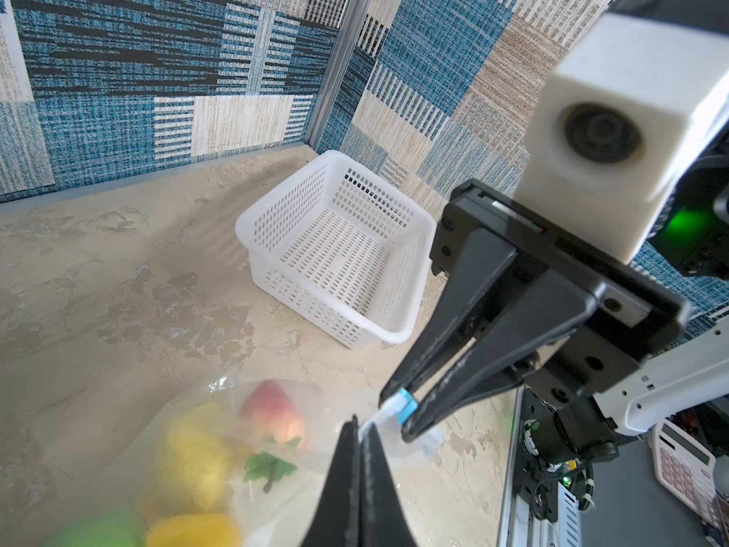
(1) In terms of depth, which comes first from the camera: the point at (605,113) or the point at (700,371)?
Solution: Looks like the point at (605,113).
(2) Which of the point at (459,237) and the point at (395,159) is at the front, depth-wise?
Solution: The nearer one is the point at (459,237).
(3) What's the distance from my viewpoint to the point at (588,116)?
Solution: It's about 3.2 inches away.
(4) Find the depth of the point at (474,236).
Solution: Somewhere near 5.5 inches.
